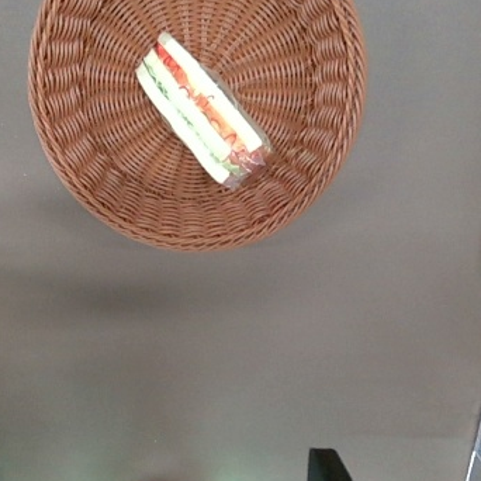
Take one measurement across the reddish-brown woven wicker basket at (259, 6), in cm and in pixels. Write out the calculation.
Real span ≈ 28.9 cm
Edge pixels: (30, 93), (363, 93)
Span in pixels = 363 - 30 = 333 px
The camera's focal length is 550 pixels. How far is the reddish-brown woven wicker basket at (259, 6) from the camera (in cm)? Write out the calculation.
Depth = focal length * real span / span in pixels = 550 * 28.9 / 333 = 47.7 cm
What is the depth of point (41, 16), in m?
0.451
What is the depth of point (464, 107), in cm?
52.7
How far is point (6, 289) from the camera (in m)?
0.608
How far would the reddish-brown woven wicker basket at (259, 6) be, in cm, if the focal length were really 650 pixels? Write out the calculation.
Depth = focal length * real span / span in pixels = 650 * 28.9 / 333 = 56.4 cm
